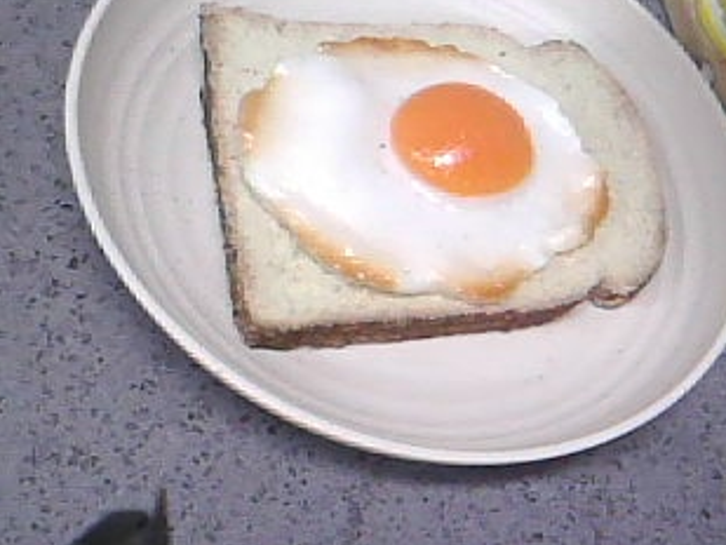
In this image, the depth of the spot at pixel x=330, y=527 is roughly 283 mm.
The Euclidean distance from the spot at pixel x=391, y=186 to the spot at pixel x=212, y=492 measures 93 mm.
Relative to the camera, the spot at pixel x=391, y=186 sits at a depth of 312 mm.
